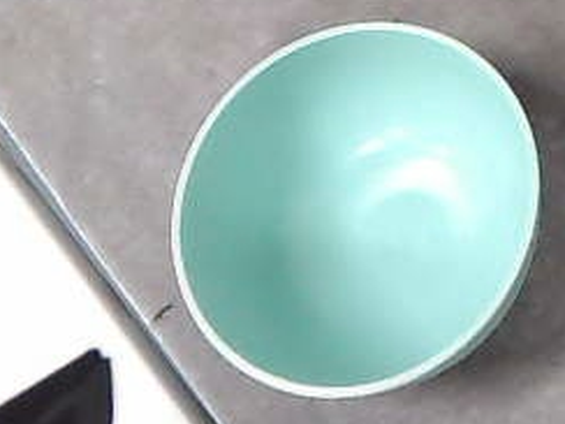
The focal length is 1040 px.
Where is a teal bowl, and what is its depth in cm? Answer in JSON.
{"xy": [355, 202], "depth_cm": 37.5}
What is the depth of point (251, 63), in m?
0.419
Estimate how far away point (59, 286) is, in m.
0.404
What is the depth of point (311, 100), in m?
0.363
